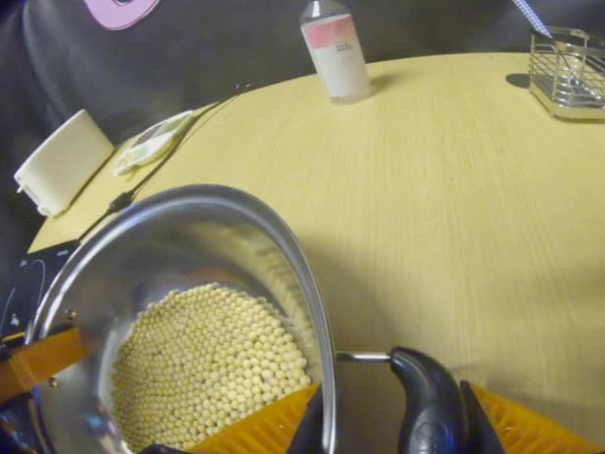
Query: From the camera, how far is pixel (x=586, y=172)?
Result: Approx. 0.184 m
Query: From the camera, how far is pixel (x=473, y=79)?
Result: Approx. 0.342 m
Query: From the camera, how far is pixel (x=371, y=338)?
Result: Approx. 0.170 m
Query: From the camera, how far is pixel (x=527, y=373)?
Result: Approx. 0.118 m
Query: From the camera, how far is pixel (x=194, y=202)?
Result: Approx. 0.199 m
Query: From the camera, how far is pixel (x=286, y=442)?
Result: Approx. 0.086 m
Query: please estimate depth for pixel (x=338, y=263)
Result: Approx. 0.217 m
